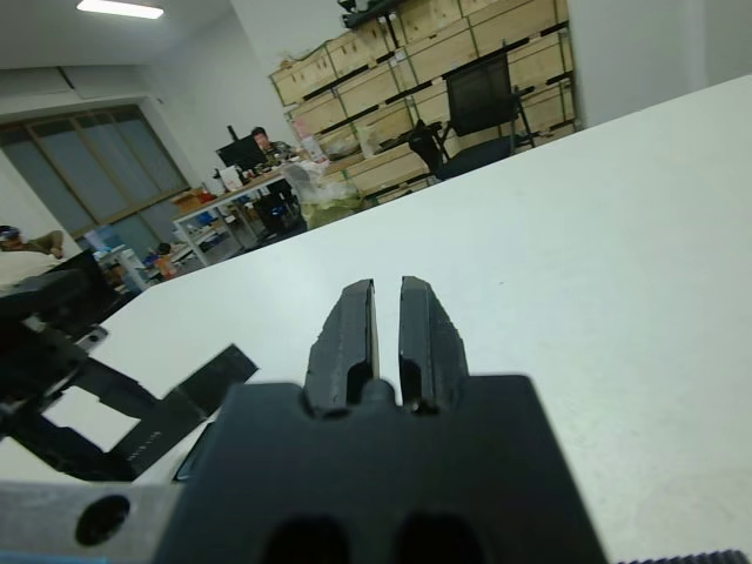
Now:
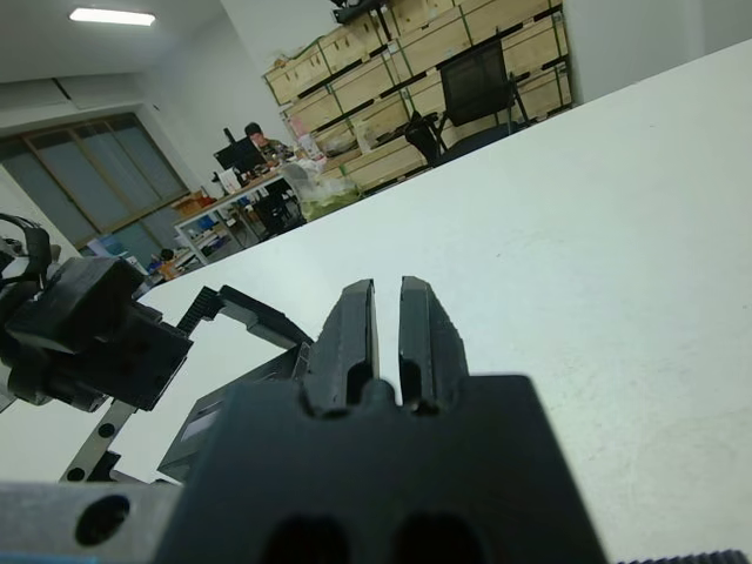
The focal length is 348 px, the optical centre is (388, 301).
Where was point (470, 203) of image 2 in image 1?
[473, 223]
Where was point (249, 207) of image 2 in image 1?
[249, 205]
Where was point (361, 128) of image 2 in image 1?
[365, 133]
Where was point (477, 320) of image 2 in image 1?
[478, 349]
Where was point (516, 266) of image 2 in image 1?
[518, 294]
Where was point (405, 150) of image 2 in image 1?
[408, 158]
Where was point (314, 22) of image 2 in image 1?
[322, 25]
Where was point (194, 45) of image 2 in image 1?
[201, 41]
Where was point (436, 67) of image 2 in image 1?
[442, 77]
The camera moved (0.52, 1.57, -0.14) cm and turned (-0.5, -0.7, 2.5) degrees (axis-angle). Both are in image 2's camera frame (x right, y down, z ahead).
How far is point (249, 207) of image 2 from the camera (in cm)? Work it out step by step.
Same point in image 1: (249, 205)
Lens distortion: small
Corrected for the turn = (249, 205) rotated by (0.5, 0.7, -2.5) degrees = (249, 208)
Parallax in y = 208 − 207 = 1 px, too small to triangulate
Depth ≈ 343.7 cm
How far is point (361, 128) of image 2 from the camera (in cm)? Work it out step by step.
Same point in image 1: (365, 133)
Lens distortion: small
Corrected for the turn = (365, 133) rotated by (0.5, 0.7, -2.5) degrees = (362, 130)
Parallax in y = 130 − 128 = 2 px, too small to triangulate
Depth ≈ 242.4 cm
